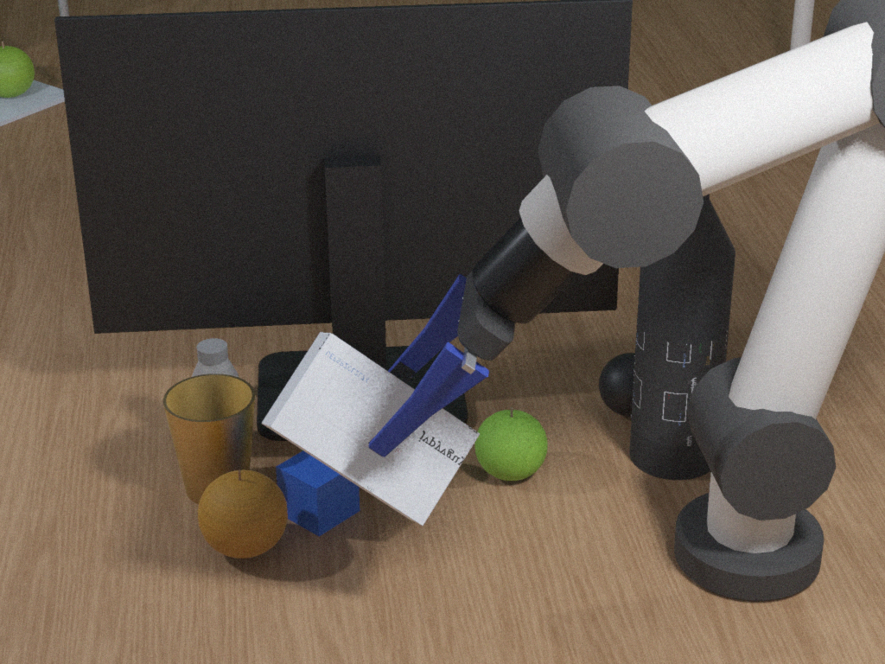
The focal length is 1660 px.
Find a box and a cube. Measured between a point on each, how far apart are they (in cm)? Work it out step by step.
Box: pixel (353, 413), depth ≈ 138.3 cm
Cube: pixel (316, 494), depth ≈ 153.8 cm
Difference in the image plane ≈ 9.3 cm
Depth difference = 153.8 - 138.3 = 15.5 cm
Straight-line distance = √(difference in the image plane² + depth difference²) = √(9.3² + 15.5²) = 18.1 cm
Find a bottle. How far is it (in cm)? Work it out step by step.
Location: (679, 346)
Edge pixels: (636, 332), (727, 340)
Apparent span = √((727 - 636)² + (340 - 332)²) = 91 px
True span ≈ 8.7 cm
Depth = focal length · true span / apparent span = 1660 · 8.7 / 91 = 158.7 cm
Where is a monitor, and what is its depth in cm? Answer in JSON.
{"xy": [318, 161], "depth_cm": 164.1}
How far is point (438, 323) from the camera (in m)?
1.40
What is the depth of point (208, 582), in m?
1.50
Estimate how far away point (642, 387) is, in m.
1.61
